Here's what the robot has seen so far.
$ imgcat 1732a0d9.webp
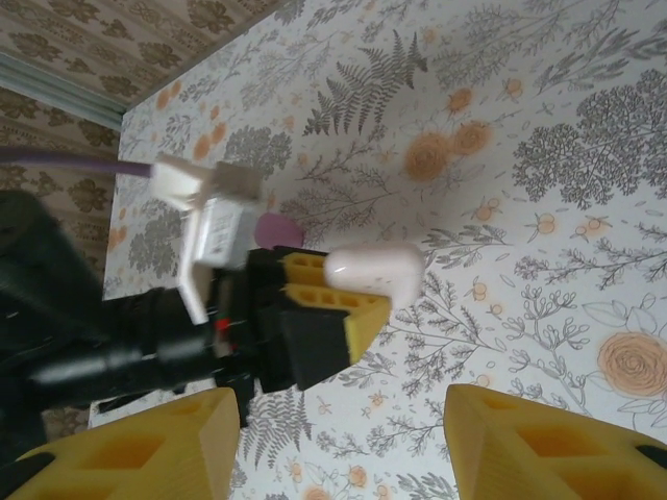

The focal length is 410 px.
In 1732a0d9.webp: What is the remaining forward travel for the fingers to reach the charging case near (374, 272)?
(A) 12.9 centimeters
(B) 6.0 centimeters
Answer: A
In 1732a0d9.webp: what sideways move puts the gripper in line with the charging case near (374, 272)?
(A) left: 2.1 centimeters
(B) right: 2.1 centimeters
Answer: B
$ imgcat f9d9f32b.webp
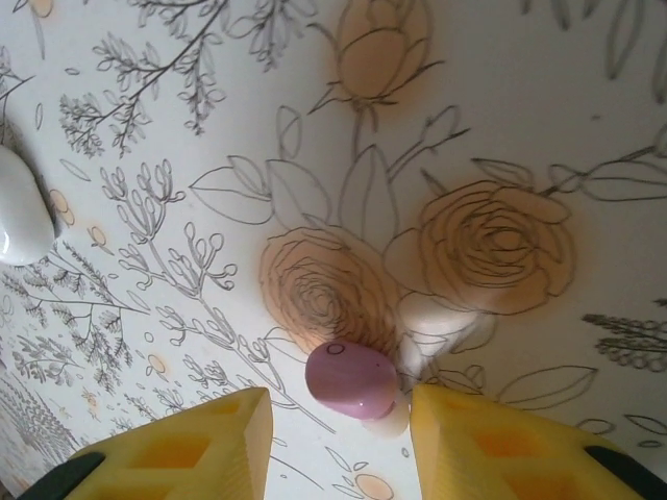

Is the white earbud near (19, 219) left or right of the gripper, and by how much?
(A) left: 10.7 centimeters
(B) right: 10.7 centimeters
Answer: A
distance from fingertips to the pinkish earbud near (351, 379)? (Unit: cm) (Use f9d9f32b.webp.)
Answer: 0.7 centimeters
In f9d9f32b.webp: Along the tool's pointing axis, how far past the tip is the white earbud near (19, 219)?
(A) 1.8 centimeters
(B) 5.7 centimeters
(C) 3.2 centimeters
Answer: B
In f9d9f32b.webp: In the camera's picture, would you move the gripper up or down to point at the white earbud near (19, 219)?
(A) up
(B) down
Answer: A
